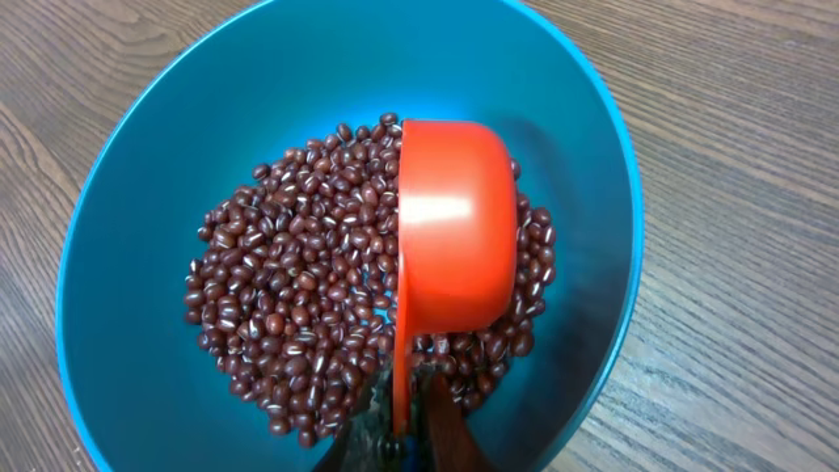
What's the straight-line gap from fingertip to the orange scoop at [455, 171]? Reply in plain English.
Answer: roughly 5.2 cm
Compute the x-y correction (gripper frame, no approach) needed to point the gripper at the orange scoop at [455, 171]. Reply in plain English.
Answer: Move the gripper 1.0 cm right and 4.2 cm up.
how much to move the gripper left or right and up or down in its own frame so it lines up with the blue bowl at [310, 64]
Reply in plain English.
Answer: In the gripper's frame, pointing the fingers straight at the blue bowl at [310, 64] calls for a shift of 4.2 cm left and 6.2 cm up.
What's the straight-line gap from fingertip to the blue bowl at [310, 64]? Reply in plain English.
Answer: roughly 13.1 cm
